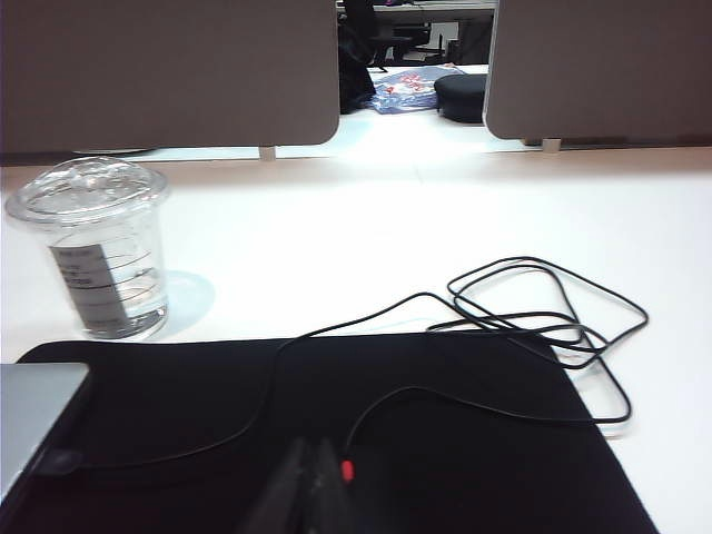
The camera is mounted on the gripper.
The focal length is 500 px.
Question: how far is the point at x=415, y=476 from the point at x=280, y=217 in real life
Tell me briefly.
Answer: It's about 34.4 cm.

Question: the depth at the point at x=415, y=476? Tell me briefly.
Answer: Looks like 25.5 cm.

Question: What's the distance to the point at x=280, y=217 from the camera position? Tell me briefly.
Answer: I'd estimate 53.9 cm.

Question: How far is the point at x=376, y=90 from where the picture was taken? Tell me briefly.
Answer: 95.4 cm.

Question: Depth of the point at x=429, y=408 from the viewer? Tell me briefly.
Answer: The point at x=429, y=408 sits about 29.4 cm away.

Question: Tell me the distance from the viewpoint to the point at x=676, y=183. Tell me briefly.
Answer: 60.5 cm or so.

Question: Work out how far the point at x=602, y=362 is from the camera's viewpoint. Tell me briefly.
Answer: It's roughly 33.1 cm from the lens.

